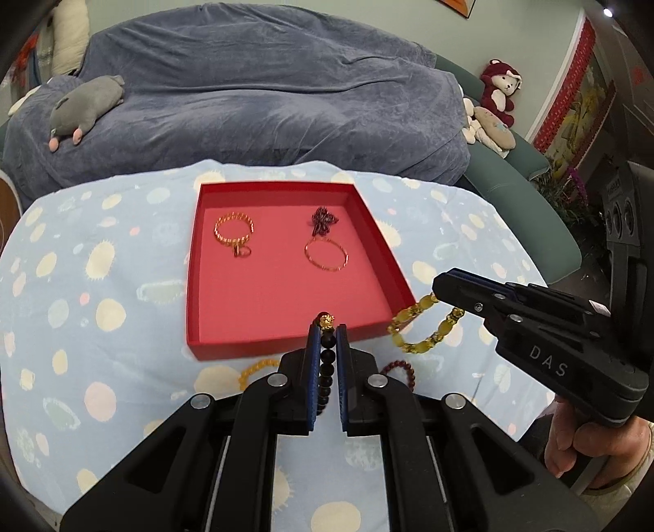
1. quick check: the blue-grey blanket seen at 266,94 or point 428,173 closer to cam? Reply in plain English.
That would be the blue-grey blanket seen at 266,94.
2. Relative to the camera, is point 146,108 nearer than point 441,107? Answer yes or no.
yes
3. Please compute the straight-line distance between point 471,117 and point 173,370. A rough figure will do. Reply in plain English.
About 2116 mm.
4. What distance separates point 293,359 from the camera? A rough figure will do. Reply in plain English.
I'd say 96 mm.
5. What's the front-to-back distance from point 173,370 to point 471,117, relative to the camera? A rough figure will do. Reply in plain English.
By about 1214 mm.
